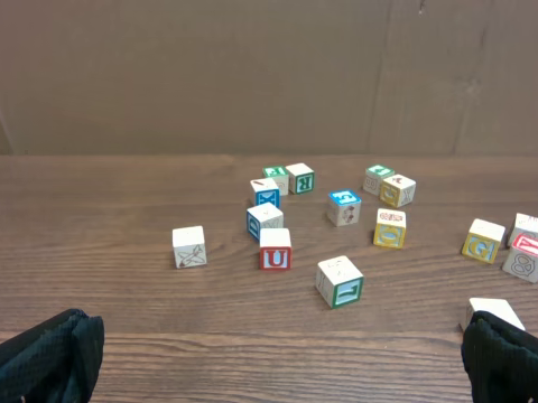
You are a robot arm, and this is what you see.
Quick one: is the blue-edged cube at pixel (343, 203) under 1.7 centimetres wide? Yes or no?
Answer:
No
How wide does the white cube at pixel (189, 242) measure? (in centimeters) Number only.
Answer:
2.9
Which has the larger distance to the camera, the white cube at pixel (189, 242) or the blue-edged cube at pixel (343, 203)?
Answer:
blue-edged cube
